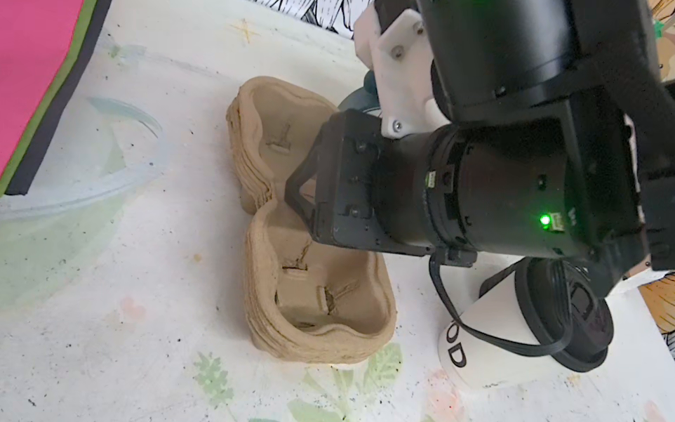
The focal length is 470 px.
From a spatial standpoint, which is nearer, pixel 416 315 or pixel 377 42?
pixel 377 42

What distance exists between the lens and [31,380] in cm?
24.7

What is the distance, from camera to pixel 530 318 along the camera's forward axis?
33.1cm

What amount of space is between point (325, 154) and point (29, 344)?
0.625 feet

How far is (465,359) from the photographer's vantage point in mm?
386

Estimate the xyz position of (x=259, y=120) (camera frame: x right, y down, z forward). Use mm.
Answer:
(-58, -61, 355)

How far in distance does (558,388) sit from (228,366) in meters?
0.35

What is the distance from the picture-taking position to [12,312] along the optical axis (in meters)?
0.26

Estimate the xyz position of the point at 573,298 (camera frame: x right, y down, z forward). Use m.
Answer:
(0.170, 0.060, 0.339)

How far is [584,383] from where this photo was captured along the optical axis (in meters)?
0.51

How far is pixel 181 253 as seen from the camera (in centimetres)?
33.3

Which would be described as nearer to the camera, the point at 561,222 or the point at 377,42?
the point at 561,222

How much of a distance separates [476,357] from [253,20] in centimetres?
39.4

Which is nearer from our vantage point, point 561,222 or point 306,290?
point 561,222

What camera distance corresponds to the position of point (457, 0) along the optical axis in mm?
161

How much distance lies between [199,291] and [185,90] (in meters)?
0.18

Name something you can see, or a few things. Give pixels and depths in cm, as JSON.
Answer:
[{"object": "takeout coffee", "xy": [510, 365], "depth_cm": 35.1}, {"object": "carrier", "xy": [316, 295], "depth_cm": 34.5}]

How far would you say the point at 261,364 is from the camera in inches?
12.63
